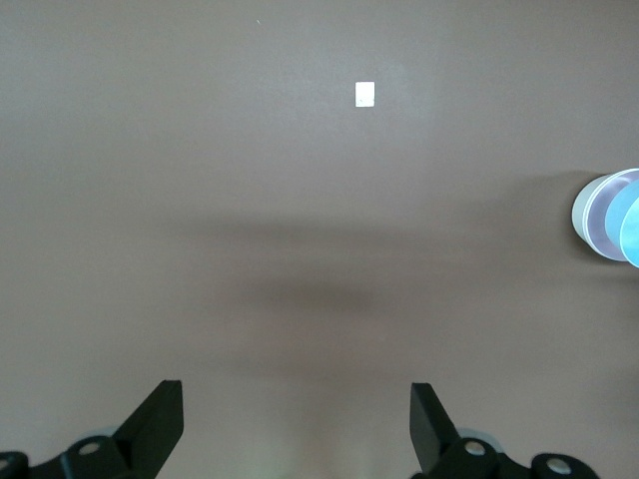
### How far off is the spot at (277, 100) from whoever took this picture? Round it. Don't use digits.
fifty centimetres

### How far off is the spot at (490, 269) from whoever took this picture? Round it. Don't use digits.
fifty-six centimetres

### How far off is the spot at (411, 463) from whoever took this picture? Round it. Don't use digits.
sixty-five centimetres

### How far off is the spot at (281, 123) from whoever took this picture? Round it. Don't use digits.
fifty-one centimetres

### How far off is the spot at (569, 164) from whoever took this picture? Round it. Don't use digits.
fifty-one centimetres

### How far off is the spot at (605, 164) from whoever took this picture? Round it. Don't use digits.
fifty-one centimetres

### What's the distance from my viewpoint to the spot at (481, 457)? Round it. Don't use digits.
ten centimetres

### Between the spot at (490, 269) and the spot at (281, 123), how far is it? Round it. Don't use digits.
thirty-six centimetres

